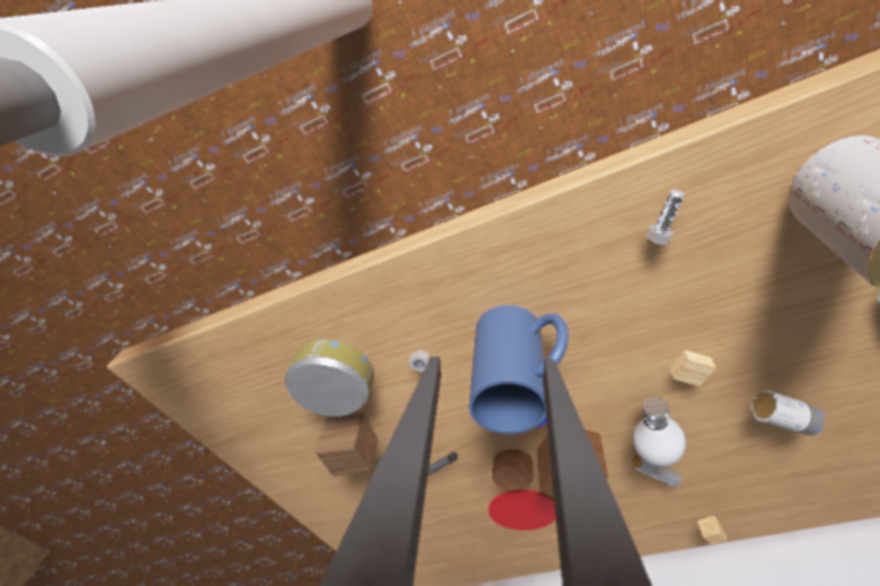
the block near column 691, row 368 distance (gripper tips) - 403 millimeters
end effector lateral offset to the mug - 15 millimeters right
forward distance from the jaw tips along the tool axis to the block near column 347, row 445 - 227 millimeters
TCP to the nut along tool axis - 259 millimeters
L/R offset from the gripper to the bolt near column 665, row 218 - 136 millimeters right
the nut lateral displacement from the fingertips - 77 millimeters left
